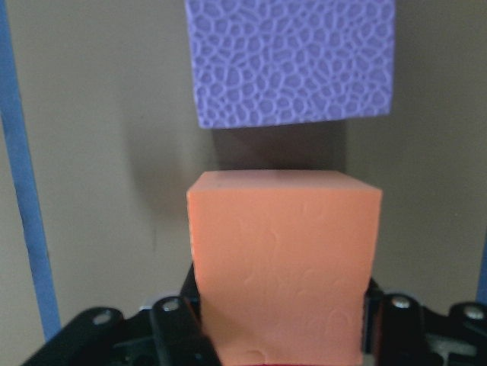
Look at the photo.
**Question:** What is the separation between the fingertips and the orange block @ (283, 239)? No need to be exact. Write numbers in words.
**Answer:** Two inches.

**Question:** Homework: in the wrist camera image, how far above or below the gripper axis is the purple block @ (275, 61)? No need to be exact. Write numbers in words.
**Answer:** Three inches up.

